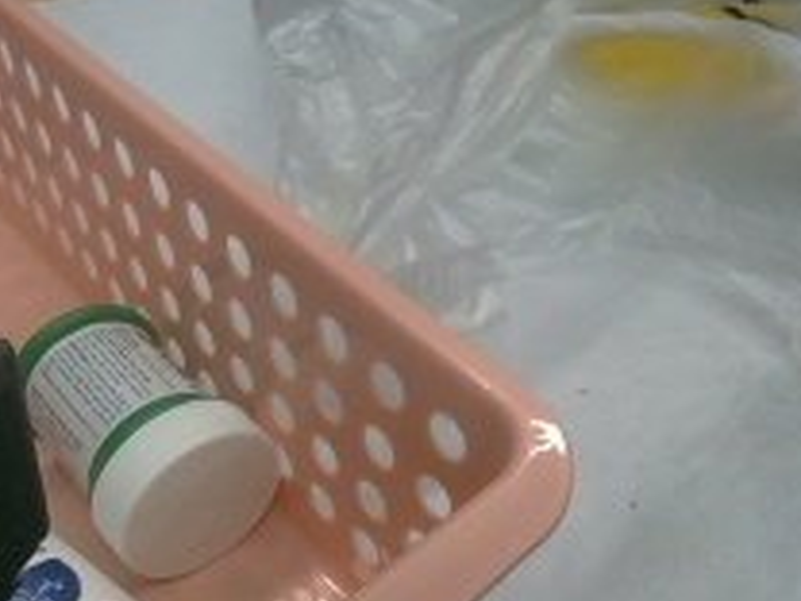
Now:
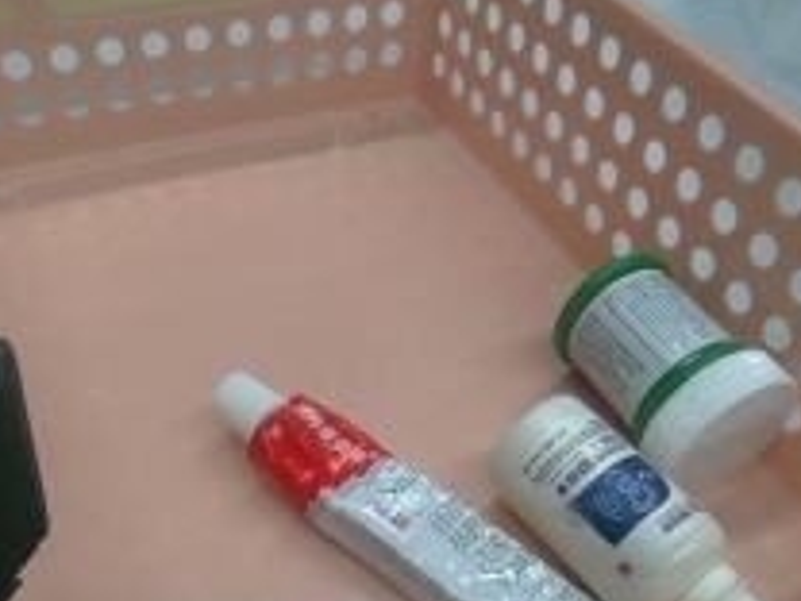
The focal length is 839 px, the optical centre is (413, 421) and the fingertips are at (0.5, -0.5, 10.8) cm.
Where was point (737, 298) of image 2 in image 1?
[204, 339]
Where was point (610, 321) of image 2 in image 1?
[47, 392]
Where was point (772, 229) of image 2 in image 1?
[200, 263]
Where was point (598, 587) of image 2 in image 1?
out of view
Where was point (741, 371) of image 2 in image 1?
[173, 431]
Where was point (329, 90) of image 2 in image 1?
out of view
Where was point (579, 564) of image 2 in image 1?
out of view
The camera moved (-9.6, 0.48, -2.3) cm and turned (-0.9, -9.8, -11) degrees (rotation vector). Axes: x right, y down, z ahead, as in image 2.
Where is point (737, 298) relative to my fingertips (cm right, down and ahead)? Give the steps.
Match in image 1: (204, 339)
Lens distortion: small
Without the rotation = (204, 339) rotated by (0.9, 9.8, 11) degrees = (371, 304)
Disparity in x = 371 − 737 = -366 px
Pixels from centre = 371 − 413 = -42 px
Depth = (focal length × move right − pixels from centre × move ahead) ÷ disparity = (839 × (-9.6) − (-42) × (-2.3)) ÷ (-366) = (-8054.4 − 96.6) ÷ (-366) = -8151 ÷ (-366) = 22.3 cm
Right of the camera = (x − centre x) × depth ÷ focal length = (737 − 413) × 22.3 ÷ 839 = 8.6 cm
Down from the camera = (y − centre y) × depth ÷ focal length = (298 − 421) × 22.3 ÷ 839 = -3.3 cm
Offset = (right, down, depth) − fingertips = (8.6, -3.3, 22.3) − (0.5, -0.5, 10.8) = (8.1, -2.8, 11.5) cm
Would closing now pinch that exact spot? no
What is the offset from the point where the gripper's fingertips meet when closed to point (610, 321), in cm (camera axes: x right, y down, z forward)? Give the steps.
Match in image 1: (47, 392)
Lens distortion: small
Without the rotation = (47, 392) rotated by (0.9, 9.8, 11) degrees = (219, 329)
Disparity in x = 219 − 610 = -391 px
Pixels from centre = 219 − 413 = -194 px
Depth = (focal length × move right − pixels from centre × move ahead) ÷ disparity = (839 × (-9.6) − (-194) × (-2.3)) ÷ (-391) = (-8054.4 − 446.2) ÷ (-391) = -8500.6 ÷ (-391) = 21.7 cm
Right of the camera = (x − centre x) × depth ÷ focal length = (610 − 413) × 21.7 ÷ 839 = 5.1 cm
Down from the camera = (y − centre y) × depth ÷ focal length = (321 − 421) × 21.7 ÷ 839 = -2.6 cm
Offset = (right, down, depth) − fingertips = (5.1, -2.6, 21.7) − (0.5, -0.5, 10.8) = (4.6, -2.1, 10.9) cm
Would closing now pinch that exact spot? no
